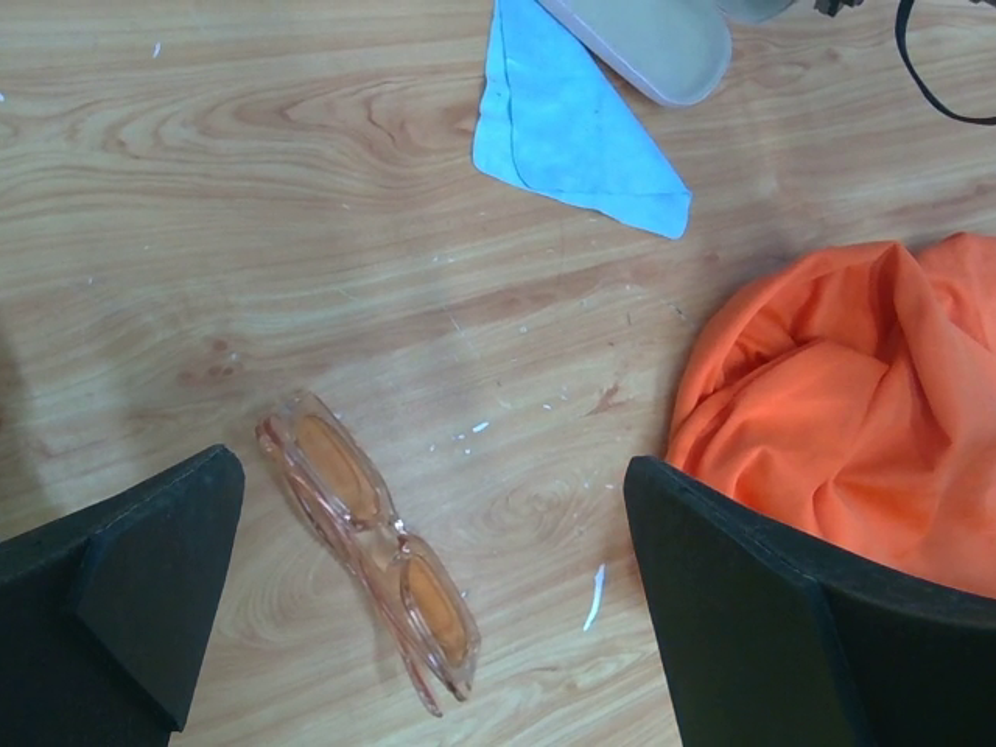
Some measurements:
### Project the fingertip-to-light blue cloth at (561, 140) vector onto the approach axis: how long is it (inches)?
10

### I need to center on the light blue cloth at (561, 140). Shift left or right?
right

